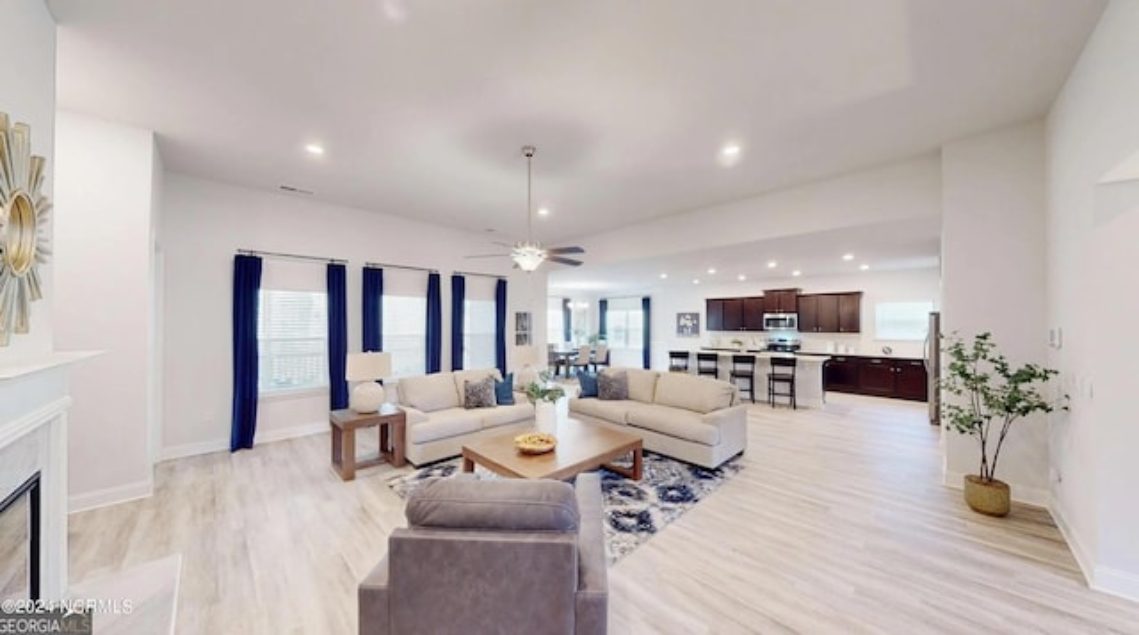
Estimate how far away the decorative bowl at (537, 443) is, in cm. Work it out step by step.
Edges: (514, 442), (556, 442)
Actual span: about 35.4 cm
Span in the image = 556 - 514 = 42 px
Focal length: about 410 px
Depth = focal length * actual span / span in the image = 410 * 35.4 / 42 = 345.6 cm
